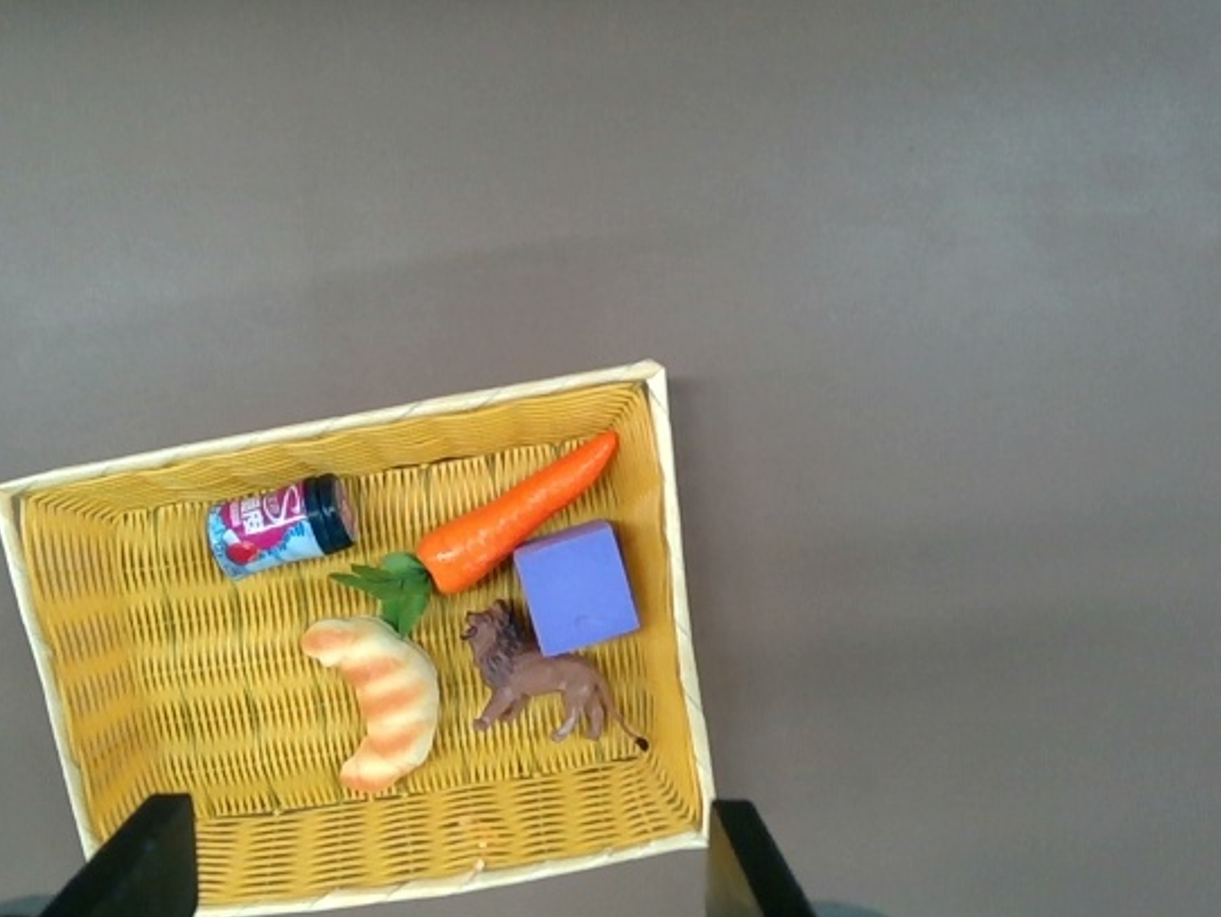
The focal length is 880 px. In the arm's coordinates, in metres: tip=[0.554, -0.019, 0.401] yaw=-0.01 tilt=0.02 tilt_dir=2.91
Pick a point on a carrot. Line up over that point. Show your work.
Carrot: pixel (460, 553)
Where the gripper would land: (506, 533)
Offset right in the picture ≈ -0.027 m
Offset up in the picture ≈ -0.011 m
Picture right, in the arm's axes = (cos(yaw), sin(yaw)) = (cos(-0.01), sin(-0.01)) = (1.000, -0.010)
Picture up, in the arm's axes = (-sin(yaw), cos(yaw)) = (0.010, 1.000)
Move = offset right · picture right + offset up · picture up = -0.027 · (1.000, -0.010) + (-0.011) · (0.010, 1.000) = (-0.027, -0.011) m
New position = tip + move = (0.554, -0.019) + (-0.027, -0.011) = (0.527, -0.030) m
Distance to move = √((-0.027)² + (-0.011)²) = 0.029 m
Already lined up (within 0.02 m)? 0.029 ≥ 0.02, so no
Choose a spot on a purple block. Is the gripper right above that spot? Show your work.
Purple block: pixel (571, 571)
Where the gripper would land: (506, 533)
Offset right in the picture ≈ 0.038 m
Offset up in the picture ≈ -0.019 m
Picture right, in the arm's axes = (cos(yaw), sin(yaw)) = (cos(-0.01), sin(-0.01)) = (1.000, -0.010)
Picture up, in the arm's axes = (-sin(yaw), cos(yaw)) = (0.010, 1.000)
Move = offset right · picture right + offset up · picture up = 0.038 · (1.000, -0.010) + (-0.019) · (0.010, 1.000) = (0.038, -0.019) m
New position = tip + move = (0.554, -0.019) + (0.038, -0.019) = (0.592, -0.038) m
Distance to move = √(0.038² + (-0.019)²) = 0.042 m
Lined up (within 0.02 m)? 0.042 ≥ 0.02, so no
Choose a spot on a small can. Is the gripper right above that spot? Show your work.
Small can: pixel (296, 521)
Where the gripper would land: (506, 533)
Offset right in the picture ≈ -0.122 m
Offset up in the picture ≈ 0.010 m
Picture right, in the arm's axes = (cos(yaw), sin(yaw)) = (cos(-0.01), sin(-0.01)) = (1.000, -0.010)
Picture up, in the arm's axes = (-sin(yaw), cos(yaw)) = (0.010, 1.000)
Move = offset right · picture right + offset up · picture up = -0.122 · (1.000, -0.010) + 0.010 · (0.010, 1.000) = (-0.122, 0.011) m
New position = tip + move = (0.554, -0.019) + (-0.122, 0.011) = (0.432, -0.008) m
Distance to move = √((-0.122)² + 0.011²) = 0.122 m
Lined up (within 0.02 m)? 0.122 ≥ 0.02, so no
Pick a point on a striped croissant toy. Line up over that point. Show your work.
Striped croissant toy: pixel (390, 672)
Where the gripper would land: (506, 533)
Offset right in the picture ≈ -0.071 m
Offset up in the picture ≈ -0.086 m
Picture right, in the arm's axes = (cos(yaw), sin(yaw)) = (cos(-0.01), sin(-0.01)) = (1.000, -0.010)
Picture up, in the arm's axes = (-sin(yaw), cos(yaw)) = (0.010, 1.000)
Move = offset right · picture right + offset up · picture up = -0.071 · (1.000, -0.010) + (-0.086) · (0.010, 1.000) = (-0.072, -0.085) m
New position = tip + move = (0.554, -0.019) + (-0.072, -0.085) = (0.482, -0.104) m
Distance to move = √((-0.072)² + (-0.085)²) = 0.111 m
Already lined up (within 0.02 m)? 0.111 ≥ 0.02, so no
